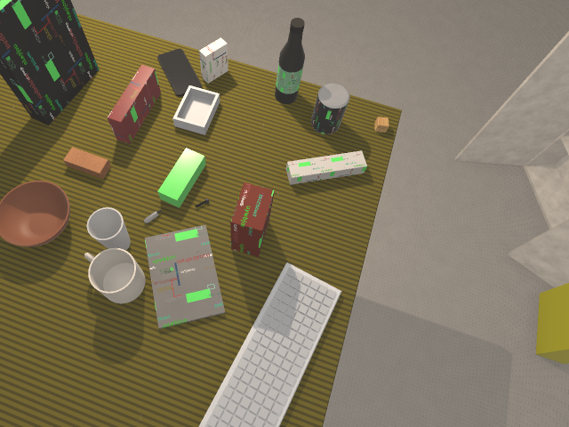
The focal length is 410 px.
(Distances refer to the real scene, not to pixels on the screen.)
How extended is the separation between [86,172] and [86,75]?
0.28 m

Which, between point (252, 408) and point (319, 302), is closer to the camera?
point (252, 408)

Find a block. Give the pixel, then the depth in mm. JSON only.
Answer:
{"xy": [181, 177], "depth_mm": 927}

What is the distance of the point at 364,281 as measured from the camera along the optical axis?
185.4cm

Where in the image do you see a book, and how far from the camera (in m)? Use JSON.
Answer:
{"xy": [183, 277], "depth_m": 0.863}

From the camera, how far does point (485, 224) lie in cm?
203.7

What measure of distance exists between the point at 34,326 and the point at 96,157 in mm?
388

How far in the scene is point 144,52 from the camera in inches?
43.99

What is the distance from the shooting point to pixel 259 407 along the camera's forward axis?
0.77 meters

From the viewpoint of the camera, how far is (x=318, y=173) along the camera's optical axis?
0.97 metres

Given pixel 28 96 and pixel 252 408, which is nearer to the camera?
pixel 252 408

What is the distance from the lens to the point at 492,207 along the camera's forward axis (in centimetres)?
207.9

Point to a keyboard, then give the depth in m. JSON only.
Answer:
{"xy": [274, 353], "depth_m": 0.814}

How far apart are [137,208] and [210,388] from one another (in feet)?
1.38

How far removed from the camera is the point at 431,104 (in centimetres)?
231.2

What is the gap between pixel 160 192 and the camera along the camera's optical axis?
35.66 inches

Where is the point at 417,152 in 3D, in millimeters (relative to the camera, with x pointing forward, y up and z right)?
(2170, 309, 671)

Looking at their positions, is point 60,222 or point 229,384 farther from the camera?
point 60,222

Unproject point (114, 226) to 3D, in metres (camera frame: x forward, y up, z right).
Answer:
(0.865, -0.028, -0.366)

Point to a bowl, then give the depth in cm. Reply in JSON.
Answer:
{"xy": [33, 213], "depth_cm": 88.9}

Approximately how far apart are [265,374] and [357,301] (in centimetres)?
107.6
